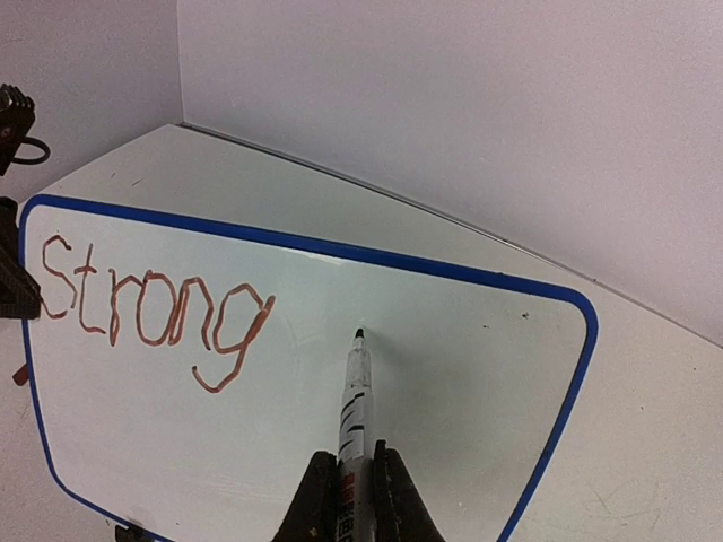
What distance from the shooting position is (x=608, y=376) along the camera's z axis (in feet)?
1.180

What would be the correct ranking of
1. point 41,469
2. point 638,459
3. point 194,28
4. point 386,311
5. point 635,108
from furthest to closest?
1. point 194,28
2. point 635,108
3. point 638,459
4. point 41,469
5. point 386,311

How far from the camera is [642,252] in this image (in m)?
0.447

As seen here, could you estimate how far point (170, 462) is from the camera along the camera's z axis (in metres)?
0.176

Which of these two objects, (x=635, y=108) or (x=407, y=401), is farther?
(x=635, y=108)

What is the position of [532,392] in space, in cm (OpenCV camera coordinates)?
(7.8, 5.2, 15.2)

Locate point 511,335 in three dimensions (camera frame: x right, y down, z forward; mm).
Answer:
(64, 26, 148)

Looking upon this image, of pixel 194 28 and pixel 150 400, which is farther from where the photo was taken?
pixel 194 28

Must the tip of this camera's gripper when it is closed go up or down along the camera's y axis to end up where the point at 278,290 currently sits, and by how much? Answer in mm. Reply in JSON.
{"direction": "up", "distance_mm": 44}

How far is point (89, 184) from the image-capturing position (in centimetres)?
52.6

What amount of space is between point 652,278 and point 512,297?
1.605 ft

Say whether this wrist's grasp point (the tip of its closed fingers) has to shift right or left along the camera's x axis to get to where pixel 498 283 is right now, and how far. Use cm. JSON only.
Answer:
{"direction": "right", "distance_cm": 5.5}

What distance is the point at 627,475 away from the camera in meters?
0.271

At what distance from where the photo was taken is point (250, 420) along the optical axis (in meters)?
0.165

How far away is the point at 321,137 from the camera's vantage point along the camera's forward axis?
2.034 ft

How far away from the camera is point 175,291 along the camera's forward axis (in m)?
0.156

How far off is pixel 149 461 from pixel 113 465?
0.105ft

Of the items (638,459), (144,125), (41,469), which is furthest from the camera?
(144,125)

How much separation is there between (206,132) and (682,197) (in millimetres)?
854

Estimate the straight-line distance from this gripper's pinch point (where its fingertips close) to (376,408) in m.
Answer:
0.065

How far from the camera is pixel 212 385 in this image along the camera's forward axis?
16.3cm

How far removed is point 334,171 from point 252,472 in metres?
0.548

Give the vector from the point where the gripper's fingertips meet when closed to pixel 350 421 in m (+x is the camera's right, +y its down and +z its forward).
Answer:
(-0.003, -0.011, 0.006)

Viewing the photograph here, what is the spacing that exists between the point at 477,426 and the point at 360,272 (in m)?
0.086

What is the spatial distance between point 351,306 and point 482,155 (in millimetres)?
434

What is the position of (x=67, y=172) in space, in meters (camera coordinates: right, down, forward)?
(-0.513, -0.181, 0.557)
